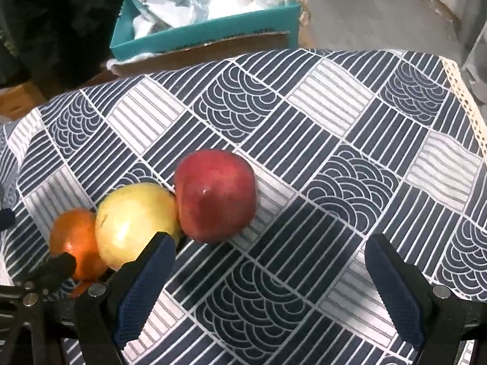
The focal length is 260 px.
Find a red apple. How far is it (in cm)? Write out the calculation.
Pixel: (214, 182)
Edges: (212, 149), (219, 241)
Apparent span = sqrt((219 - 212)^2 + (241 - 149)^2) = 92 px
Physical span ≈ 6.7 cm
Distance = focal length * physical span / apparent span = 260 * 6.7 / 92 = 18.9 cm
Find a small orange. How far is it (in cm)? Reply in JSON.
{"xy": [72, 236], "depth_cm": 15.6}
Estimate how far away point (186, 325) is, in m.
0.180
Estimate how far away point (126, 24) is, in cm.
42.4
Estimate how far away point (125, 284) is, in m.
0.072
